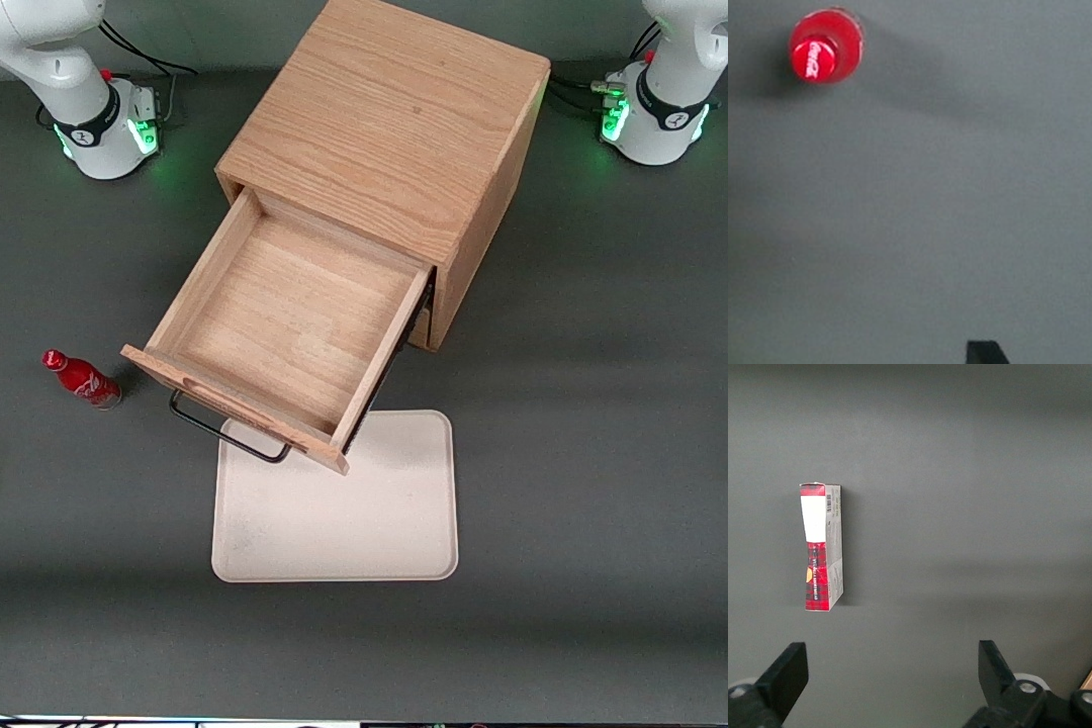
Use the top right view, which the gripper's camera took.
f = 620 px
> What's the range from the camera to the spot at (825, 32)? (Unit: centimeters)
37.7 cm
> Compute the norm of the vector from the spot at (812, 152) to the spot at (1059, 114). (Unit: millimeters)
222 mm
